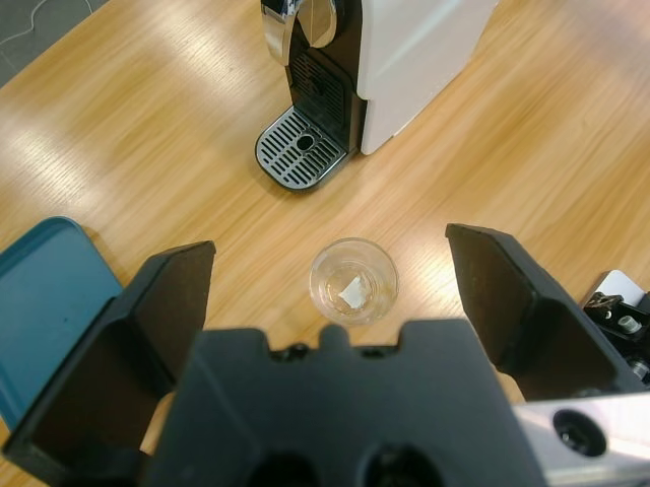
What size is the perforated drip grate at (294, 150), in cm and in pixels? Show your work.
Real size ≈ 8.2 cm
Endpoints: (270, 126), (322, 178)
Size in pixels = √((322 - 270)² + (178 - 126)²) = 74 px
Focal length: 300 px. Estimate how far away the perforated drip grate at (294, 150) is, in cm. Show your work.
Depth = focal length · real size / size in pixels = 300 · 8.2 / 74 = 33.2 cm
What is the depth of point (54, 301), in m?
0.319
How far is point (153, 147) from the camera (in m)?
0.353
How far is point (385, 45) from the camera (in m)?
0.201
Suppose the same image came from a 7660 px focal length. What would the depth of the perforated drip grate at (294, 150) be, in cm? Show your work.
Depth = focal length · real size / size in pixels = 7660 · 8.2 / 74 = 848.8 cm
